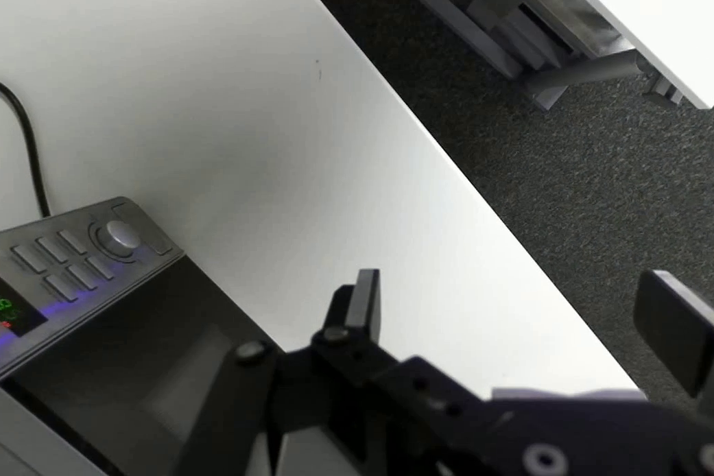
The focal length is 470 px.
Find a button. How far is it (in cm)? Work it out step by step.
Position in the image: (25, 254)
Edges: (17, 246), (43, 270)
Span in the image = √((43 − 17)² + (270 − 246)²) = 35 px
True span ≈ 2.3 cm
Distance = focal length × true span ÷ span in the image = 470 × 2.3 ÷ 35 = 30.9 cm
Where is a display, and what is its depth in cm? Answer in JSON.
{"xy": [19, 317], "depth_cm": 28.2}
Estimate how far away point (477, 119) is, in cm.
140.6
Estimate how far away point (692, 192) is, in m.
1.507
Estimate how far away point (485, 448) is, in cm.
7.4
